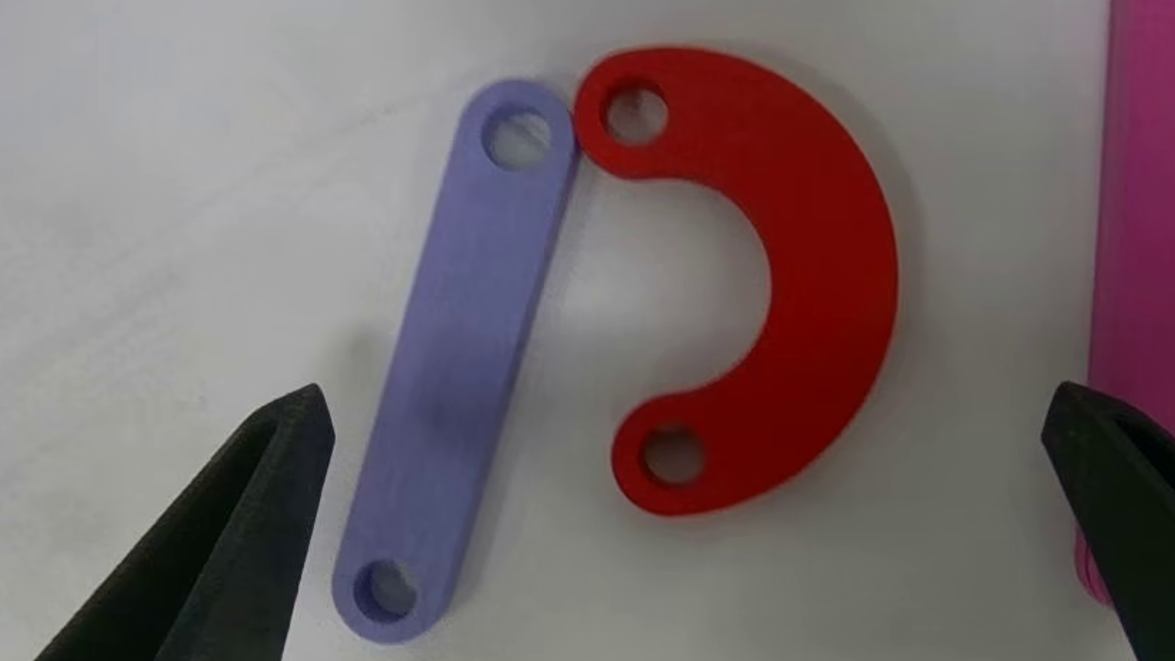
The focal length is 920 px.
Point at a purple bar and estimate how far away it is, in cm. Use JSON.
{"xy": [457, 360], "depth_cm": 13.9}
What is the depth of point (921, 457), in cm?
14.0
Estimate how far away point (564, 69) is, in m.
0.14
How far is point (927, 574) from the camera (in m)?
0.14
